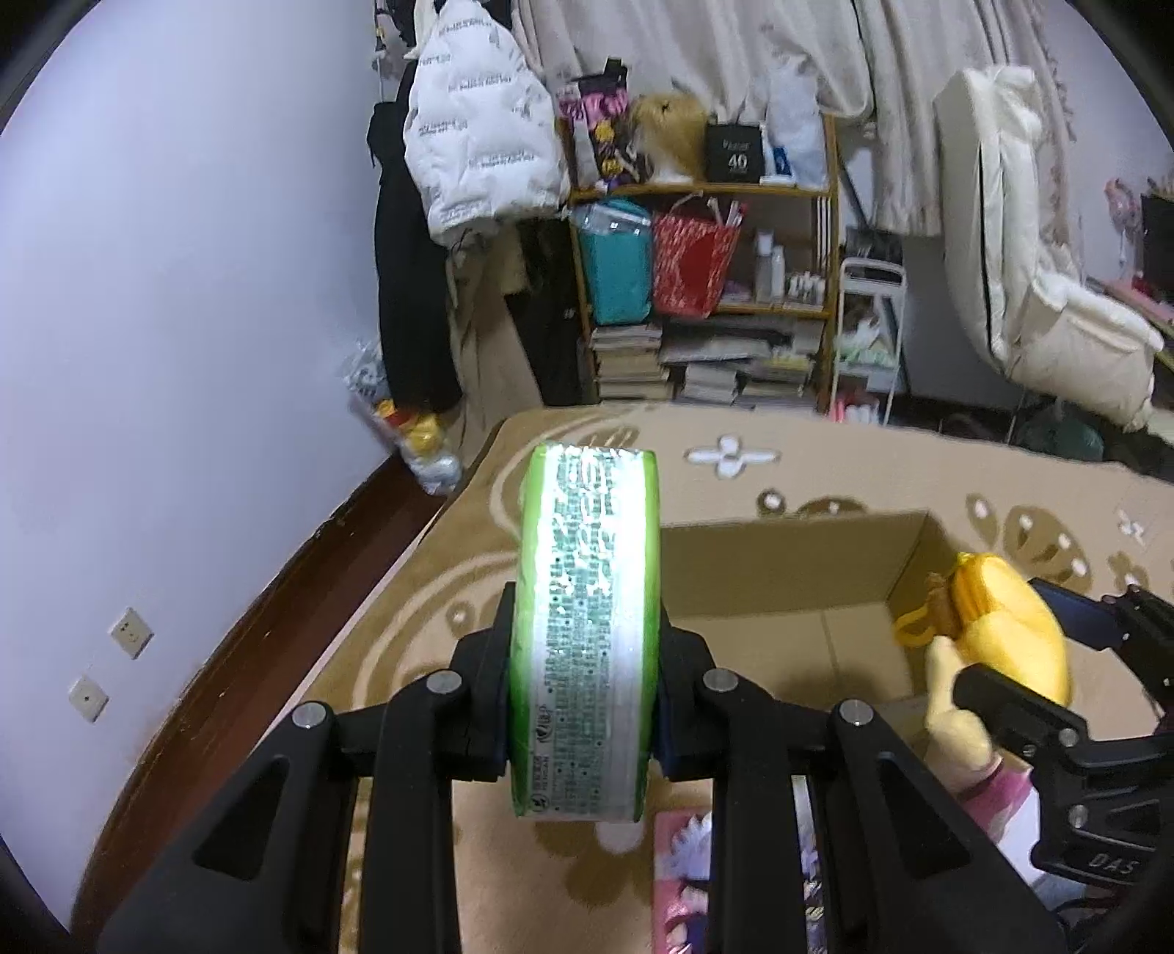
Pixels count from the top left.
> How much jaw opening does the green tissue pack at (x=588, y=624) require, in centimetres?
2.6cm.
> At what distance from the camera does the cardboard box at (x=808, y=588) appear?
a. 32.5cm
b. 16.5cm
a.
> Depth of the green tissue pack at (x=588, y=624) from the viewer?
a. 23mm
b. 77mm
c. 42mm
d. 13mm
b.
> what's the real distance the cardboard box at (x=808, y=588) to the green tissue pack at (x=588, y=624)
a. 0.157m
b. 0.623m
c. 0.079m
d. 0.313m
d.
